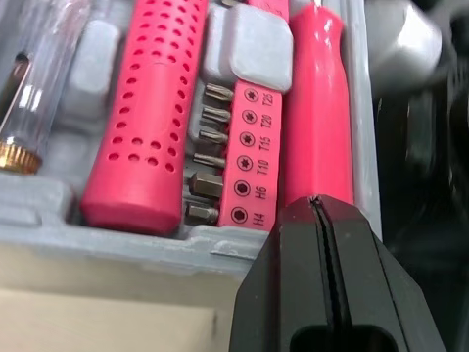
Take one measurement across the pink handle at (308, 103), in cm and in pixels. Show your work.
True size ≈ 2.0 cm
Endpoints: (283, 105), (348, 102)
Size in pixels = √((348 − 283)² + (105 − 102)²) = 65 px
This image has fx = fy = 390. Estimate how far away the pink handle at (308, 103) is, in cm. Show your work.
Distance = focal length × true size / size in pixels = 390 × 2.0 / 65 = 12.0 cm
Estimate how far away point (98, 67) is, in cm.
10.2
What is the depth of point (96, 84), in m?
0.100
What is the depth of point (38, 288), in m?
0.089
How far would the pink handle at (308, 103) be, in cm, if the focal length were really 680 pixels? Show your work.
Distance = focal length × true size / size in pixels = 680 × 2.0 / 65 = 20.9 cm
